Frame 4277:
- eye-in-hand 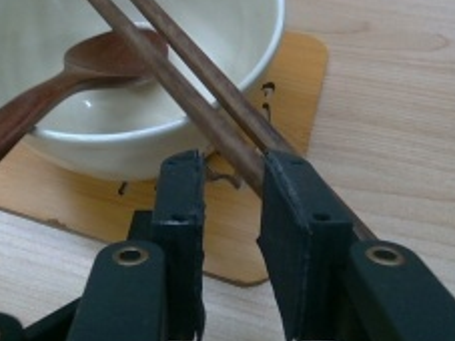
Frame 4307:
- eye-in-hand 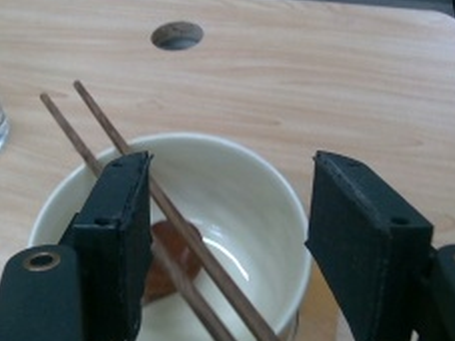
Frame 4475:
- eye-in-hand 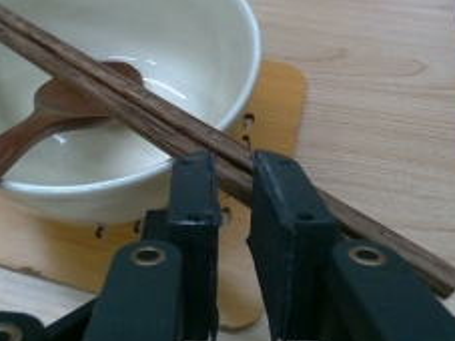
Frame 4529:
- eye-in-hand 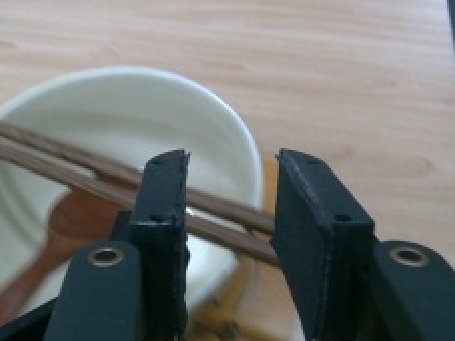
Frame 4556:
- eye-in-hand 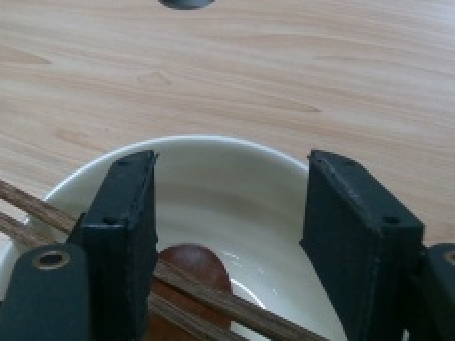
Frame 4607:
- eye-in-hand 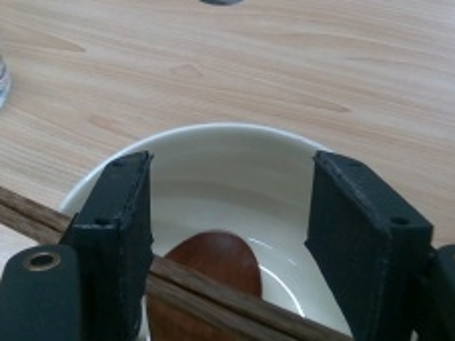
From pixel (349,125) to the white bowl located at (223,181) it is 113 mm.
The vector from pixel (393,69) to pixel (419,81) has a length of 17 mm.
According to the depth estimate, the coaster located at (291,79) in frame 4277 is 224 mm from the camera.
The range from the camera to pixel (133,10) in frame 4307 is 436 mm.
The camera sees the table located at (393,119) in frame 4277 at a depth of 215 mm.
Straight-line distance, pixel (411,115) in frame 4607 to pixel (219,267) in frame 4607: 158 mm.
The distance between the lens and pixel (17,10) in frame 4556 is 311 mm.
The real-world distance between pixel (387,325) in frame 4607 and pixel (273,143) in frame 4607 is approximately 91 mm.
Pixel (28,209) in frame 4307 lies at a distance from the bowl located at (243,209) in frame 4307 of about 148 mm.
